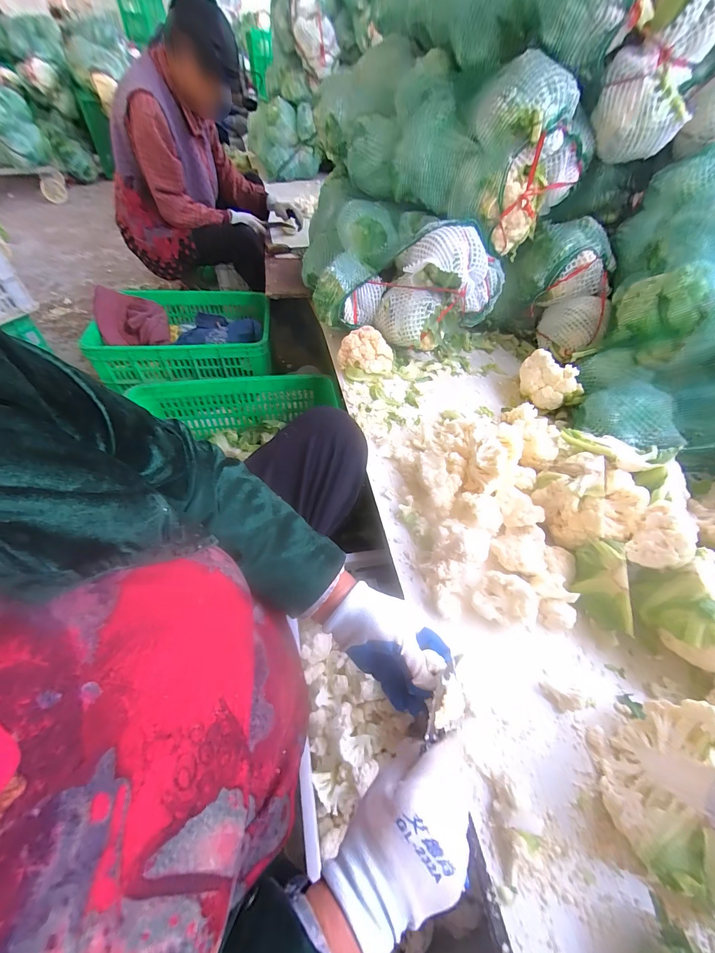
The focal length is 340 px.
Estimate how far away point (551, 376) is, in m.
0.726
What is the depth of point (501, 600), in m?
0.458
